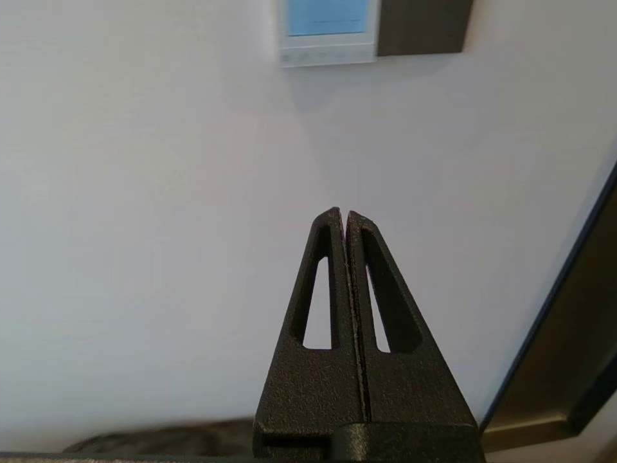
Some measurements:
Q1. need distance the point at [382, 89] to the point at [274, 177]
Report lengths in cm. Number only.
A1. 13.8

Q2. What's the depth of the point at [382, 89] in this frame? Report lengths in cm. Number only.
A2. 39.6

Q3. How far does the point at [230, 31] sit from the point at [518, 350]? Report lengths in cm. Number only.
A3. 68.4

